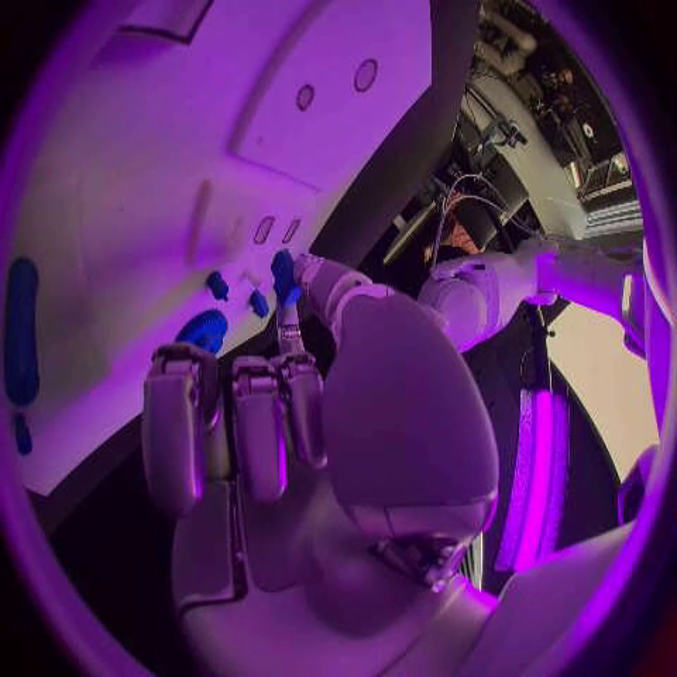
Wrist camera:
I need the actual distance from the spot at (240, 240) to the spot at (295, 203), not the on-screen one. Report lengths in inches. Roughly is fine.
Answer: 2 in
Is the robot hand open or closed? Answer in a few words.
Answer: Closed, in a pinch
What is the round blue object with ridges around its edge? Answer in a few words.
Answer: A blue gear
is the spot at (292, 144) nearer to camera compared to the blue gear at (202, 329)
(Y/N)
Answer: Y
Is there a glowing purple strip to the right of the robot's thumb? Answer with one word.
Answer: Yes
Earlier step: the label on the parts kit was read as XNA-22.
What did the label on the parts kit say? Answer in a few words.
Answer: XNA-22
